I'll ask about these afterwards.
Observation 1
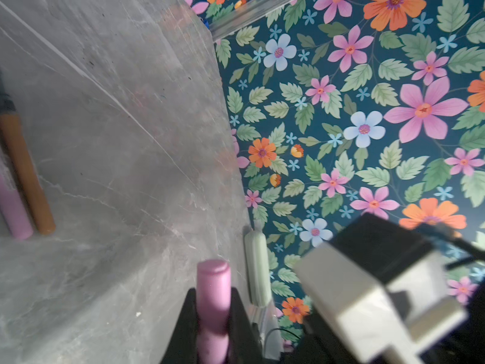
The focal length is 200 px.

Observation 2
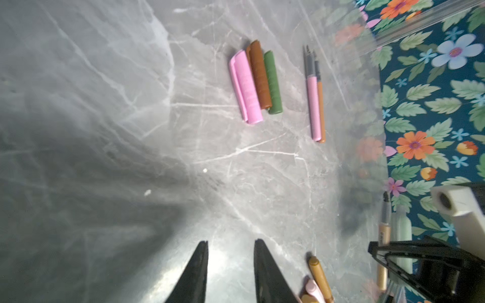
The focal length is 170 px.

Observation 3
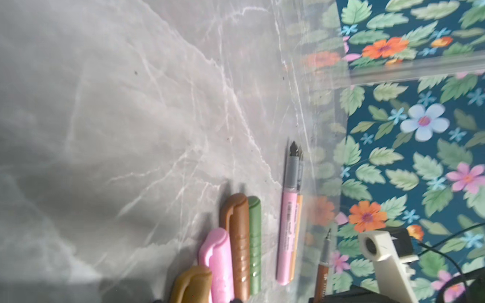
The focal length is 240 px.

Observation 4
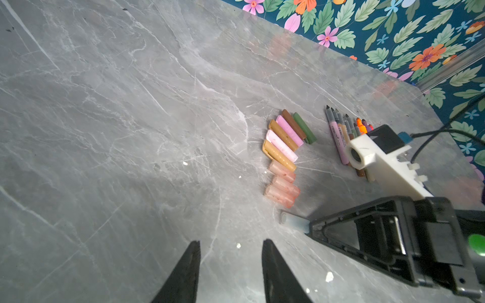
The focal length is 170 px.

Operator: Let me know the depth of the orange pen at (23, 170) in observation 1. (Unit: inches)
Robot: 5
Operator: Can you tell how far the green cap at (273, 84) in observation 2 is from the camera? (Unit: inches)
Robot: 7
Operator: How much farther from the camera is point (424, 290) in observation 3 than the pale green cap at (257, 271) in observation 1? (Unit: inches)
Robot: 6
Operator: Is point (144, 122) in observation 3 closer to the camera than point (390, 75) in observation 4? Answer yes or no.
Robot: yes
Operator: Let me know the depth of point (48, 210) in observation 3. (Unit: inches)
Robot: 2
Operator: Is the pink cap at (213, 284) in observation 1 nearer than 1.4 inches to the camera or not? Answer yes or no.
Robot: no
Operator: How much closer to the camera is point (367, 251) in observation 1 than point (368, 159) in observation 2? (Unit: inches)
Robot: 13
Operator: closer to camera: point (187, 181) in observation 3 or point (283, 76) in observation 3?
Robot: point (187, 181) in observation 3
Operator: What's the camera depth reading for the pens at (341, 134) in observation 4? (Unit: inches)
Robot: 12
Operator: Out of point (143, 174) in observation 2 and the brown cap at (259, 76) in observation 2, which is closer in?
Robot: point (143, 174) in observation 2
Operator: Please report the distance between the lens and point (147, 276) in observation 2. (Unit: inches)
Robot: 4
